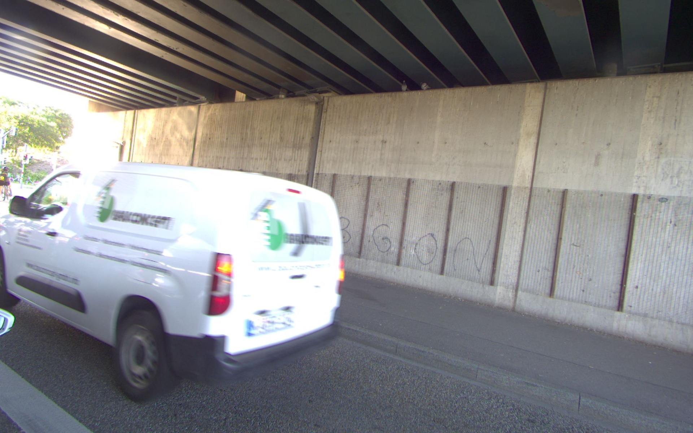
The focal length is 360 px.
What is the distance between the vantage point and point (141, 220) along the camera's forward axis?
2.87 m

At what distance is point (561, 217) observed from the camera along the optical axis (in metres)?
6.80

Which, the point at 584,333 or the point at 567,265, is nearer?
the point at 584,333

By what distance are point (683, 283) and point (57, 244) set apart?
8664 millimetres

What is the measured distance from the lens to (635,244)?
20.4 ft

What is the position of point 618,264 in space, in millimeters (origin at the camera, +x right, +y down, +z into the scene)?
(4801, 653, 6327)

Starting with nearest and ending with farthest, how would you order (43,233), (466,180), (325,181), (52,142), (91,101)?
(43,233) → (466,180) → (325,181) → (91,101) → (52,142)

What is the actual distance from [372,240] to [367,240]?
120 mm

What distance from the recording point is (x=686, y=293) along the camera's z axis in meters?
5.84

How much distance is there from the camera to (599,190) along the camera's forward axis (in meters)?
6.52

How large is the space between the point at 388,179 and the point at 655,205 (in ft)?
16.6

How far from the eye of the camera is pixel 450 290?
7.78 metres

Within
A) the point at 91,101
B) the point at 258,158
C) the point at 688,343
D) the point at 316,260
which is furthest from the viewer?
the point at 91,101

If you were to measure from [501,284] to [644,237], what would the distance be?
2463 mm

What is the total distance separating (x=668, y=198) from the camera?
19.7ft

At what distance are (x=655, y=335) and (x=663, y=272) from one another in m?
1.03

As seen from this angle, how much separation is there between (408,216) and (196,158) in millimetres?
8331

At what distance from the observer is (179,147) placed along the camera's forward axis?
1322 centimetres

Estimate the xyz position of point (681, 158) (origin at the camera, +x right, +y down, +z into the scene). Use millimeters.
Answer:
(5595, -1095, 5967)

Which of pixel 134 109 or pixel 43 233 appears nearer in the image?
pixel 43 233

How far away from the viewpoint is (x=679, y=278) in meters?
5.89

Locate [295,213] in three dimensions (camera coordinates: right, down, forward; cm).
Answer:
(-43, -10, 294)
